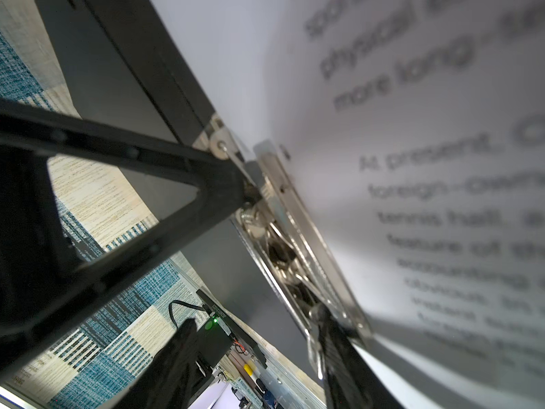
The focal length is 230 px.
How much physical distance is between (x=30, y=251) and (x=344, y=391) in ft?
0.30

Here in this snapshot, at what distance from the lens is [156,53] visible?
7.2 centimetres

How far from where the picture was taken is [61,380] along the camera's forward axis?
0.53m

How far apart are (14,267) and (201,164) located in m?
0.05

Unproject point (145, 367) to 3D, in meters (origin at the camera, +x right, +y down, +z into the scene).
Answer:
(-0.376, 0.448, 0.659)

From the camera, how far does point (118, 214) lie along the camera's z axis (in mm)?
557

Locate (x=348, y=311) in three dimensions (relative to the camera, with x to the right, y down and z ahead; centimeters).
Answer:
(2.7, 3.6, 8.5)

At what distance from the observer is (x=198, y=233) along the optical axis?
71mm

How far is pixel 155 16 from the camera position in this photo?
5.9 cm

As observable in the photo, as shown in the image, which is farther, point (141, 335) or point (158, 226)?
point (141, 335)

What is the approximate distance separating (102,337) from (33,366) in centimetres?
13.0

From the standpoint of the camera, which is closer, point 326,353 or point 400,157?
point 400,157

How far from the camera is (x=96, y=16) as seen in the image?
8.6 centimetres

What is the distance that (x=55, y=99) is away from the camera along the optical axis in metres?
0.46

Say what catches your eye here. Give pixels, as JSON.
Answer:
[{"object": "metal clip", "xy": [292, 248]}]

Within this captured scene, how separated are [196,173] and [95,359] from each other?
2.503 feet

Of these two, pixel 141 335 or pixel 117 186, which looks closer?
pixel 117 186

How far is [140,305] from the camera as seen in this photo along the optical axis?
63.0cm
